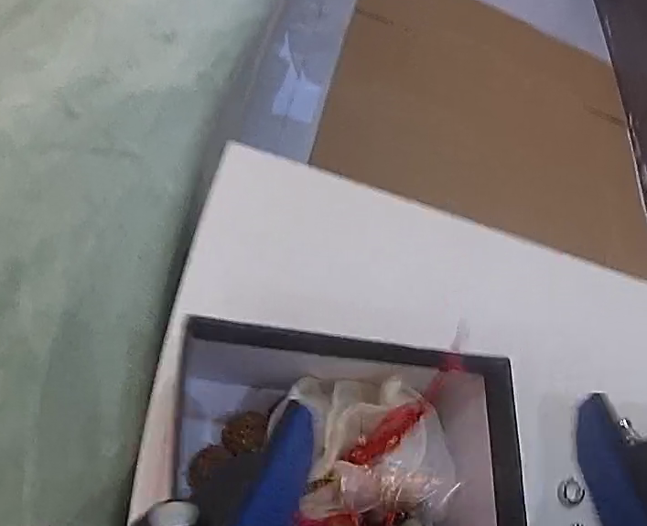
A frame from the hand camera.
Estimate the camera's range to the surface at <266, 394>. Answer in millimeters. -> About 195 mm
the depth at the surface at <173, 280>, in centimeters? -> About 24.3 cm
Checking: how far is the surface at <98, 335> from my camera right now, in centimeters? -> About 20.9 cm
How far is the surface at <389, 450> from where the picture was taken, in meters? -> About 0.182 m
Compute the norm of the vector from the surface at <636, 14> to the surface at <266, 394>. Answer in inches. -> About 58.0 in
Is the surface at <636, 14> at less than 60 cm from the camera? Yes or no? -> No
